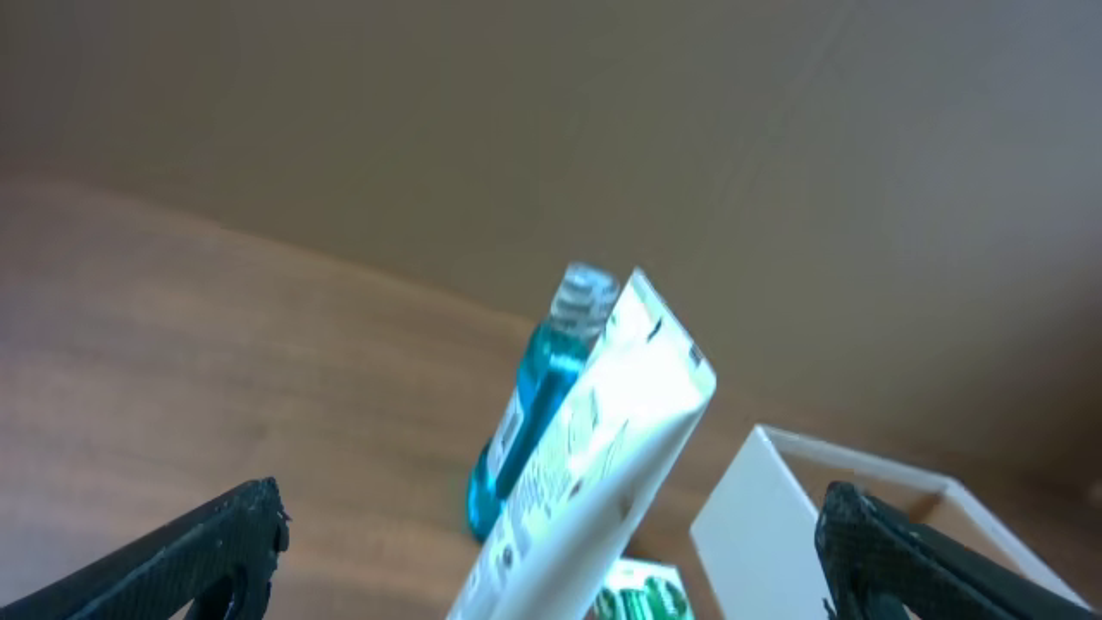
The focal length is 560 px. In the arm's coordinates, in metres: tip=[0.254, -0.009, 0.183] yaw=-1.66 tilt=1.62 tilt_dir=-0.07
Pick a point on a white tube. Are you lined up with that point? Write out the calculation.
White tube: at (586, 455)
Where the gripper would land if lowered straight down: below the image
Error right in the image ≈ 0.026 m
Error up in the image ≈ 0.067 m
Image right, in the arm's axes = (cos(yaw), sin(yaw)) = (cos(-1.66), sin(-1.66)) = (-0.089, -0.996)
Image up, in the arm's axes = (-sin(yaw), cos(yaw)) = (0.996, -0.089)
Move = error right × image right + error up × image up = 0.026 × (-0.089, -0.996) + 0.067 × (0.996, -0.089) = (0.064, -0.032) m
New position = tip + move = (0.254, -0.009) + (0.064, -0.032) = (0.318, -0.041) m
Distance to move = √(0.064² + (-0.032)²) = 0.072 m
Lined up (within 0.02 m)? 0.072 ≥ 0.02, so no
